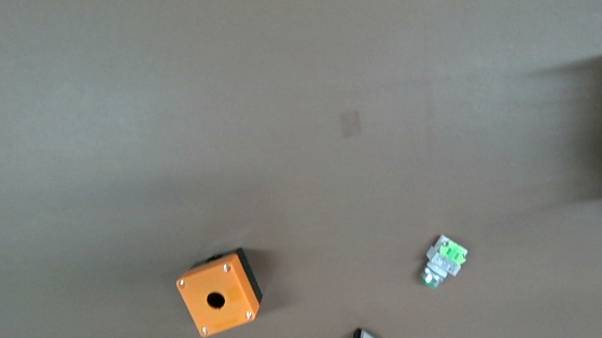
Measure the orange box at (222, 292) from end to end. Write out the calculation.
True span: about 8.5 cm
Endpoints: (188, 308), (254, 279)
Span in the image = sqrt((254 - 188)^2 + (308 - 279)^2) = 72 px
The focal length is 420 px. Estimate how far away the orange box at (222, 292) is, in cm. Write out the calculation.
Distance from the camera = focal length * true span / span in the image = 420 * 8.5 / 72 = 49.6 cm
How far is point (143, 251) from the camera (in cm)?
54.5
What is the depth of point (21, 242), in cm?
54.3
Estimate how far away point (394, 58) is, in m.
0.493
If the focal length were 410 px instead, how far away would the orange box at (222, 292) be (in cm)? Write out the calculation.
Distance from the camera = focal length * true span / span in the image = 410 * 8.5 / 72 = 48.4 cm
